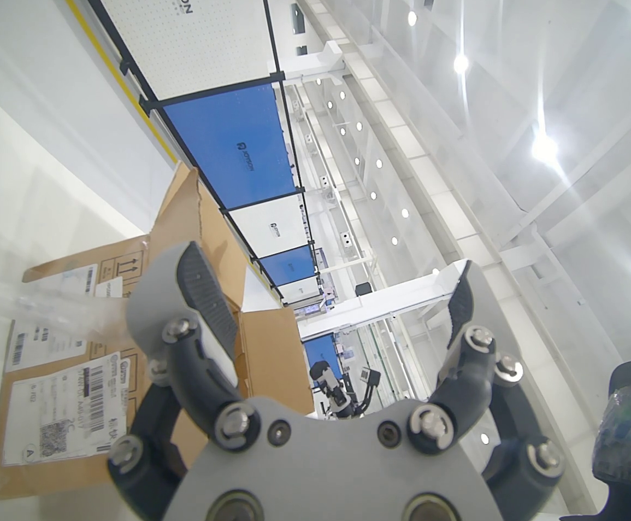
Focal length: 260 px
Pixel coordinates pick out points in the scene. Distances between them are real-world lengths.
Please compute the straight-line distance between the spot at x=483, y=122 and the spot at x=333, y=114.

About 4.85 m.

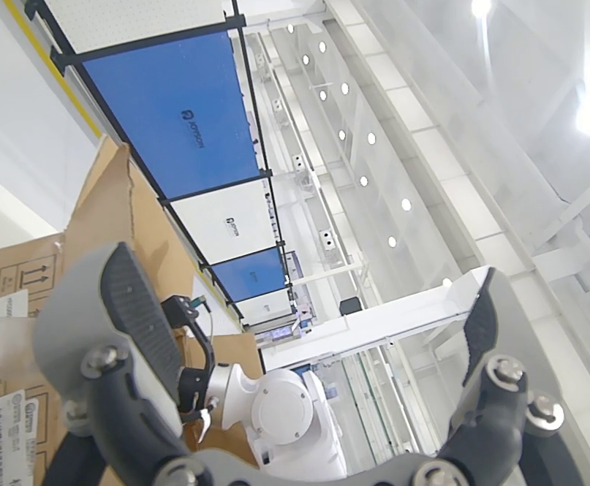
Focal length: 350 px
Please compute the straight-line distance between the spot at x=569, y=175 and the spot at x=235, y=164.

About 4.06 m.

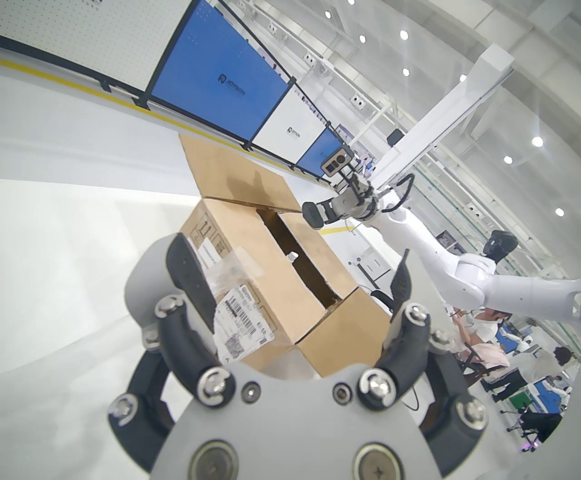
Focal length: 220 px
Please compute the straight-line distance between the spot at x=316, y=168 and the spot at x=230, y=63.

About 2.92 m.

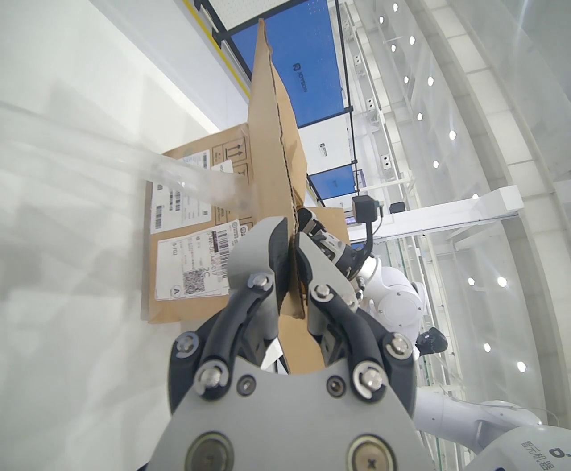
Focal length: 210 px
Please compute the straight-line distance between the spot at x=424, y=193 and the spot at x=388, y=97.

About 3.02 m.

